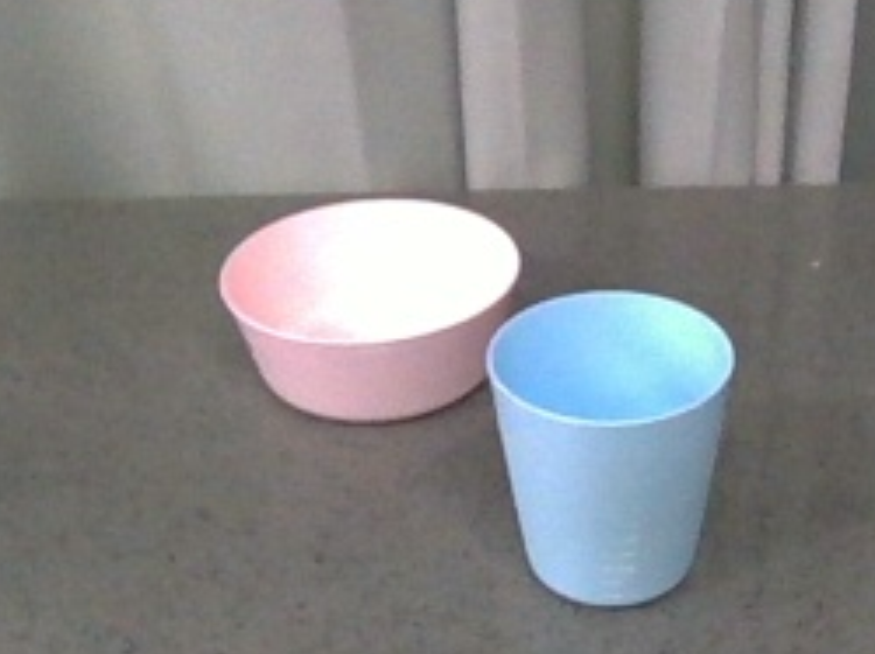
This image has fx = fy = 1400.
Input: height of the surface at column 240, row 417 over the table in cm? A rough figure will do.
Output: 0
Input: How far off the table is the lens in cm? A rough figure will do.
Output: 31
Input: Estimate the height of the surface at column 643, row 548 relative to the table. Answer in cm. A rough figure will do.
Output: 3
